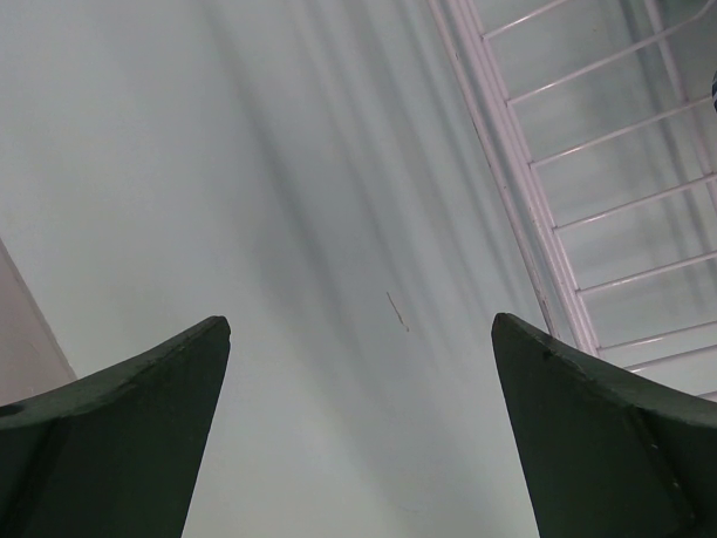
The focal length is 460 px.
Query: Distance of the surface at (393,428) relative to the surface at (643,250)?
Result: approximately 151 mm
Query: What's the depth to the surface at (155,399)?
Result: approximately 98 mm
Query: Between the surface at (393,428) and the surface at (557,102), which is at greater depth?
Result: the surface at (393,428)
